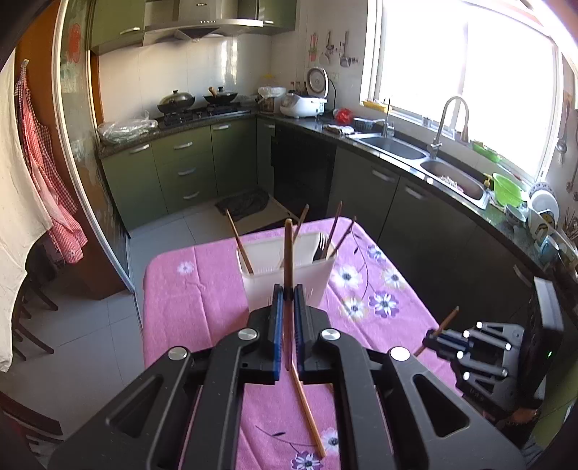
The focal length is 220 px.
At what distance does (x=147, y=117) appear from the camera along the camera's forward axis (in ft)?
4.388

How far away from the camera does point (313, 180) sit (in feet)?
4.459

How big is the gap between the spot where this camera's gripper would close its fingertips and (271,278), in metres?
0.173

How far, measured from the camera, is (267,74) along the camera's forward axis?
1.866 metres

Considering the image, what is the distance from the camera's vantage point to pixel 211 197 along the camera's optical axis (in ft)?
6.116

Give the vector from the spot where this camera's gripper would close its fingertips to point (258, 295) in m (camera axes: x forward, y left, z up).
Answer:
(0.192, 0.042, -0.052)

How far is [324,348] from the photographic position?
7.6 cm

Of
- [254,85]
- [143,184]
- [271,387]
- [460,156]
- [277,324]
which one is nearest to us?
[277,324]

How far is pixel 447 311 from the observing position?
0.856 meters

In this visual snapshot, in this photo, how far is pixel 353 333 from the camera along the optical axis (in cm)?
38.3

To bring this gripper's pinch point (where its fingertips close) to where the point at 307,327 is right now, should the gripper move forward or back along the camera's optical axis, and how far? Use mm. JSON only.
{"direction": "back", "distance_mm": 44}

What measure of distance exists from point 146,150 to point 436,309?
2.055m

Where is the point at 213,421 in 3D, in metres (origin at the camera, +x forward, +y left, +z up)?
(0.040, 0.019, -0.048)

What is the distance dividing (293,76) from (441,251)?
192.3 centimetres

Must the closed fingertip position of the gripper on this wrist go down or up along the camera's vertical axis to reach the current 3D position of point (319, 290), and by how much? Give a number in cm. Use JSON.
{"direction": "down", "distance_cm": 5.6}

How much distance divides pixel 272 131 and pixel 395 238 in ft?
3.777

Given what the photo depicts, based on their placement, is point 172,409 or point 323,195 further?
point 323,195

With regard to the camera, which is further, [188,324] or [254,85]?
[254,85]

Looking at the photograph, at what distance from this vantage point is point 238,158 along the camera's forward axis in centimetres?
178.0

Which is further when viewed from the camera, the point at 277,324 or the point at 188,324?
the point at 188,324

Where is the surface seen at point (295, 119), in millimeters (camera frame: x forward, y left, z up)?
(1402, -59, 822)

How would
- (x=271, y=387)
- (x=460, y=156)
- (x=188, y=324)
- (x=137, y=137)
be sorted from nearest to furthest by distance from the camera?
(x=271, y=387) < (x=188, y=324) < (x=460, y=156) < (x=137, y=137)

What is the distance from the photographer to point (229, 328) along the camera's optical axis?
0.384 m

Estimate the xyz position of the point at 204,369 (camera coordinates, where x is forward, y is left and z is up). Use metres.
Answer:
(0.066, 0.030, -0.048)

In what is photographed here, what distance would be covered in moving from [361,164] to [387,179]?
16.5cm

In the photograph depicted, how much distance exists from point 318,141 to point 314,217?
0.529 meters

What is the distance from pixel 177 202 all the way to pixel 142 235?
423 millimetres
